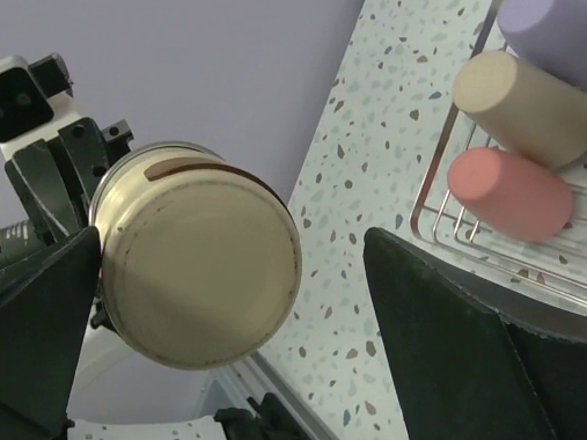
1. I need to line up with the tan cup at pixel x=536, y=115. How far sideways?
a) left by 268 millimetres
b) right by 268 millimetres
b
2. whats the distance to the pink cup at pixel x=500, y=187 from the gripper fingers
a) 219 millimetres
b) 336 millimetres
b
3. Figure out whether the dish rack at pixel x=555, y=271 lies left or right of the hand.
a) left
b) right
b
